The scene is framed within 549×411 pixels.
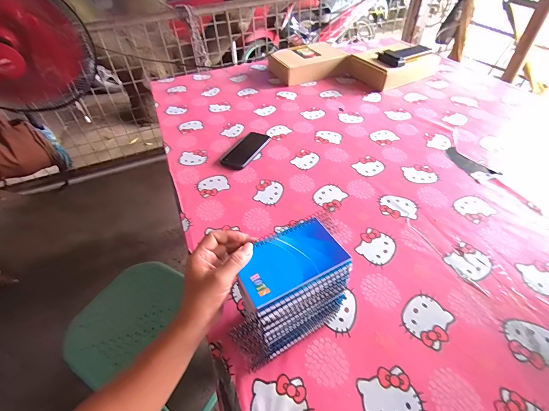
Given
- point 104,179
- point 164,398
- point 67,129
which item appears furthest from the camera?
point 104,179

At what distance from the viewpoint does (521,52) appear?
4.010ft

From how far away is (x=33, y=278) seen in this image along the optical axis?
1.616 metres

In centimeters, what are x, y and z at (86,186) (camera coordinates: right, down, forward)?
(-95.0, -9.5, 147.2)

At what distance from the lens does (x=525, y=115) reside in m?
0.911

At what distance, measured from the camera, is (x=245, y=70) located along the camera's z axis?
4.122ft

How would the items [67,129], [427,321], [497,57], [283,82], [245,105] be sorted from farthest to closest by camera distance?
[497,57]
[67,129]
[283,82]
[245,105]
[427,321]

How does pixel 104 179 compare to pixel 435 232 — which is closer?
pixel 435 232

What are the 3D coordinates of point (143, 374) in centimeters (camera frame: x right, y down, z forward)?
(-14.2, 18.3, 31.3)

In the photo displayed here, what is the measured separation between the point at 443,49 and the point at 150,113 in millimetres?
1694

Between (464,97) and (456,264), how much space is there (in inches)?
29.17

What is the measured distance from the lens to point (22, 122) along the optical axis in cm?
114.1

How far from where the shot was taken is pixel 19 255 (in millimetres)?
1544

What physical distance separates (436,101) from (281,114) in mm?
526

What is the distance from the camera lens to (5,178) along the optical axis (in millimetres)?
1222

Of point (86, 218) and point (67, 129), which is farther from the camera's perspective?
point (86, 218)

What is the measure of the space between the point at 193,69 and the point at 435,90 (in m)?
0.975

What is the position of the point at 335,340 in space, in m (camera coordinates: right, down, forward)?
(0.096, 0.214, 0.462)

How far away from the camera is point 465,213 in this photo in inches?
25.08

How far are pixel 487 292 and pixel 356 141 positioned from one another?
50.2 centimetres

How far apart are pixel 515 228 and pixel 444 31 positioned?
155.0 cm

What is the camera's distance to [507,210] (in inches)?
25.16
